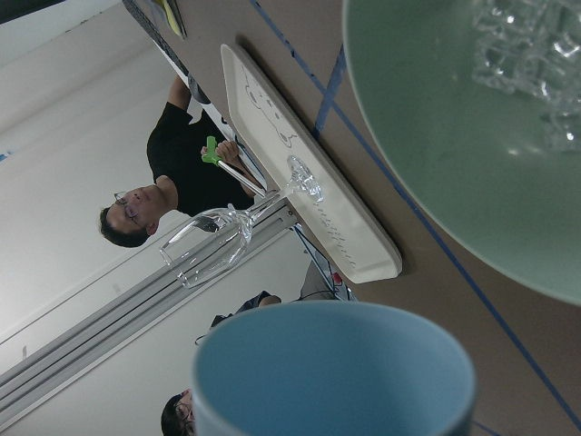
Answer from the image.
depth to the spot at pixel 419,229 - 35 cm
3D distance between the spot at pixel 419,229 and the spot at pixel 211,179 - 145 cm
nearer item, the spot at pixel 60,221 vs the spot at pixel 316,48 - the spot at pixel 316,48
camera range to the spot at pixel 268,35 - 37 cm
